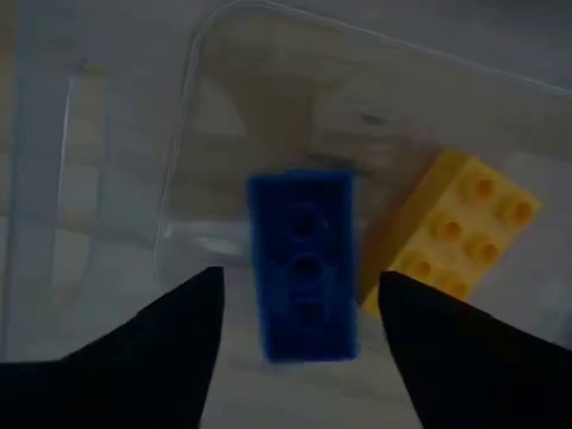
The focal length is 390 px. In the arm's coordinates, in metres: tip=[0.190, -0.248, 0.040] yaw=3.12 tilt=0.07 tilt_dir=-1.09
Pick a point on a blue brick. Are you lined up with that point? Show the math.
Blue brick: at (302, 200)
Spot straight below the gripper: (303, 253)
Offset right in the image: about -0.001 m
Offset up in the image: about 0.018 m
Image right, in the arm's axes = (cos(yaw), sin(yaw)) = (cos(3.12), sin(3.12)) = (-1.000, 0.022)
Image up, in the arm's axes = (-sin(yaw), cos(yaw)) = (-0.022, -1.000)
Move = offset right * image right + offset up * image up = -0.001 * (-1.000, 0.022) + 0.018 * (-0.022, -1.000) = (0.001, -0.018) m
Goal = tip + move = (0.190, -0.248) + (0.001, -0.018) = (0.191, -0.266) m
Distance to move = sqrt(0.001^2 + (-0.018)^2) = 0.018 m
Lined up (within 0.02 m)? 0.018 < 0.02, so yes
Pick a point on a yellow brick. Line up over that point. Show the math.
Yellow brick: at (439, 242)
Spot straight below the gripper: (303, 253)
Offset right in the image: about 0.046 m
Offset up in the image: about 0.003 m
Image right, in the arm's axes = (cos(yaw), sin(yaw)) = (cos(3.12), sin(3.12)) = (-1.000, 0.022)
Image up, in the arm's axes = (-sin(yaw), cos(yaw)) = (-0.022, -1.000)
Move = offset right * image right + offset up * image up = 0.046 * (-1.000, 0.022) + 0.003 * (-0.022, -1.000) = (-0.046, -0.002) m
Goal = tip + move = (0.190, -0.248) + (-0.046, -0.002) = (0.144, -0.250) m
Distance to move = sqrt((-0.046)^2 + (-0.002)^2) = 0.046 m
Lined up to begin with (within 0.02 m)? 0.046 >= 0.02, so no
